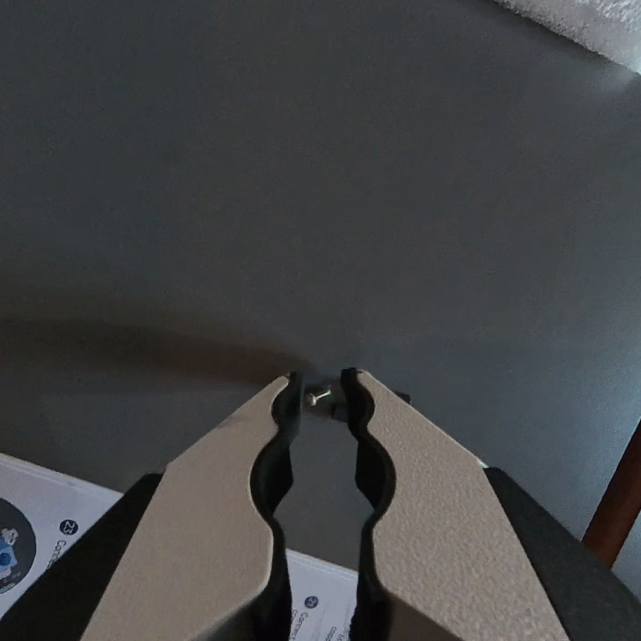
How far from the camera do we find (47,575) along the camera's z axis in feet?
0.225

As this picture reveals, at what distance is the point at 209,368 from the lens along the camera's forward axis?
0.150 meters

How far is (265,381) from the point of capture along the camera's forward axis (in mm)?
154

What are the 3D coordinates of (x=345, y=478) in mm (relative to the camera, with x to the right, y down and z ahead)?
(9, 56, 159)

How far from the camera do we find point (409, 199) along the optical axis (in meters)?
0.161

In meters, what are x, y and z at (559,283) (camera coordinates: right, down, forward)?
(0.083, -0.010, 0.173)

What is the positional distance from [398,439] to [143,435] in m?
0.085

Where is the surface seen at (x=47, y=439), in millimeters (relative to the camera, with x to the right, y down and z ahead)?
(-81, 37, 141)

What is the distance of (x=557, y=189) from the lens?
6.75 inches

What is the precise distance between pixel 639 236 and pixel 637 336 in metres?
0.035

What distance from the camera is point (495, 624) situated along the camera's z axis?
0.059 m

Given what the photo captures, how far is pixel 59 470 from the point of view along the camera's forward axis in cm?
14.1

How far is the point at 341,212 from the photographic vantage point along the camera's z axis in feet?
0.516

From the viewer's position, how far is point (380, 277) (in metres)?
0.160
